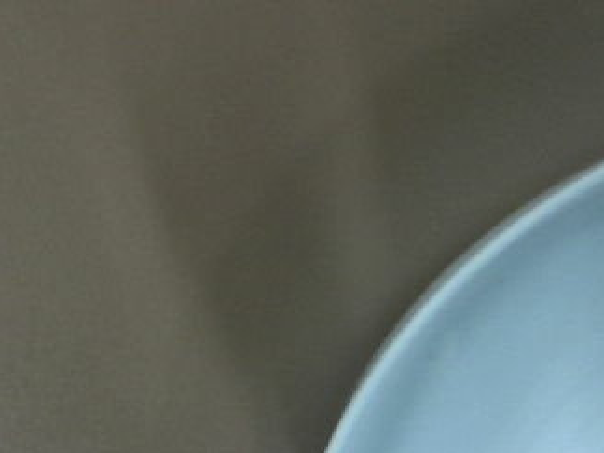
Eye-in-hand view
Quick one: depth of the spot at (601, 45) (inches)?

Estimated at 5.9 in.

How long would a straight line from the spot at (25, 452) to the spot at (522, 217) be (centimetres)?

It comes to 9.7 cm.

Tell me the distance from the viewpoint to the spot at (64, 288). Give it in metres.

It's 0.148 m away.

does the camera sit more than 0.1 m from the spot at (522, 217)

Yes

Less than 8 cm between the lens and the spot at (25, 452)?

No

